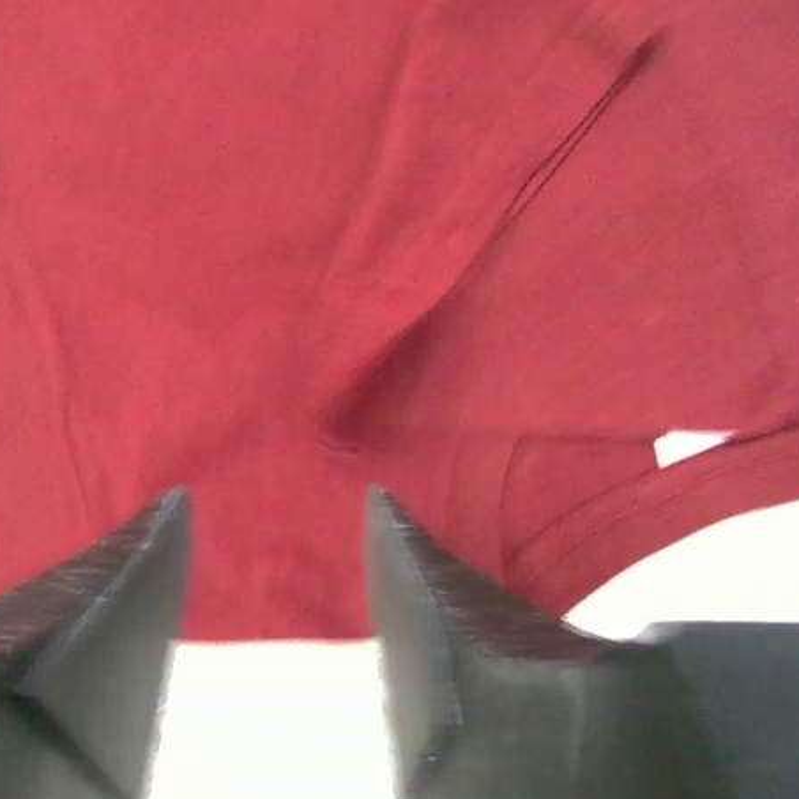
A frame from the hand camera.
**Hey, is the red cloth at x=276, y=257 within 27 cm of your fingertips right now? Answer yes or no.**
yes

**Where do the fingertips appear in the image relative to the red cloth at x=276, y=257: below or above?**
below

